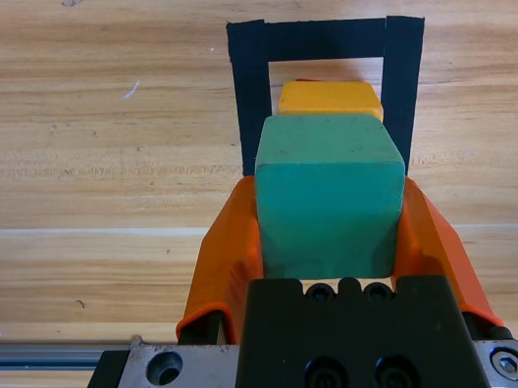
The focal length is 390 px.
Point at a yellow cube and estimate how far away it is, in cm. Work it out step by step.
Position in the image: (301, 96)
Endpoints: (282, 95), (379, 101)
Span in pixels = √((379 − 282)² + (101 − 95)²) = 97 px
Actual span ≈ 4.0 cm
Distance = focal length × actual span ÷ span in pixels = 390 × 4.0 ÷ 97 = 16.1 cm
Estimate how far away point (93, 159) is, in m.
0.239
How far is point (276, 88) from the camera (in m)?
0.216
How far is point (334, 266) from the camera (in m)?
0.119
